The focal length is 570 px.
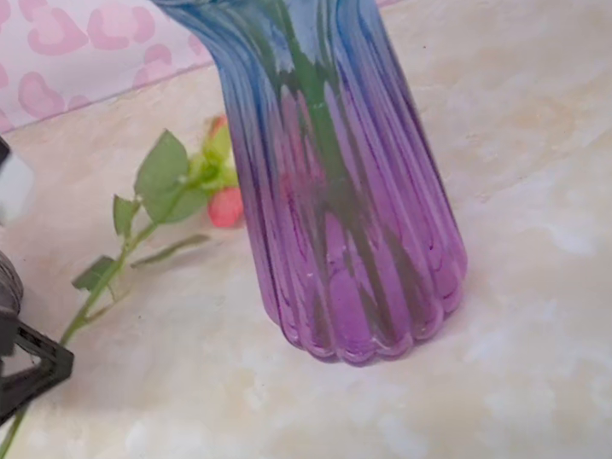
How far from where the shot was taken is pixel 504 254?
36.9cm

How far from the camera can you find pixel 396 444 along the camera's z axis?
0.306m

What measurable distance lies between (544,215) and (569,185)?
0.023m

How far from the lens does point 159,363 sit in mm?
369

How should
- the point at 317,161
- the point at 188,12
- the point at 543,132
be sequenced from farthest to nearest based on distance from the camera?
the point at 543,132 > the point at 317,161 > the point at 188,12

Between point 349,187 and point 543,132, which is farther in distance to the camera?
point 543,132

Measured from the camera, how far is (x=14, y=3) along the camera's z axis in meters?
0.587

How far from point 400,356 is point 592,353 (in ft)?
0.264

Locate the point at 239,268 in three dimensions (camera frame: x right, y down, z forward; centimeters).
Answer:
(-4.7, 2.6, 40.8)

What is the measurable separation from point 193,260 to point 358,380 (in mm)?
153

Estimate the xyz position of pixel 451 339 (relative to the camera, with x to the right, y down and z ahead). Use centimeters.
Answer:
(7.1, 5.6, 33.9)

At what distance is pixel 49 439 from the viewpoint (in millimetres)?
345

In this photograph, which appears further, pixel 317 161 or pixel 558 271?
pixel 558 271

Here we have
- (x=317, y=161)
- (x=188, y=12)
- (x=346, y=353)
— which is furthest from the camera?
(x=346, y=353)

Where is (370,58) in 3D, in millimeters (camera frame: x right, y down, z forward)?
(20, -60, 248)

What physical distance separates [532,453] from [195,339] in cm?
18.8

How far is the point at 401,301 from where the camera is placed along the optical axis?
30.7 centimetres

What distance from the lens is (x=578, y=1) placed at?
49.7cm

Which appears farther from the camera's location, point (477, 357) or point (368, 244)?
point (477, 357)

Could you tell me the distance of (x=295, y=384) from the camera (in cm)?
33.9

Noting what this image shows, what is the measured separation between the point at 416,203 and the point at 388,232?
0.053 ft

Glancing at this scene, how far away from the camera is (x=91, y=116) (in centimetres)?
61.0

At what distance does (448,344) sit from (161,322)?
0.579 ft
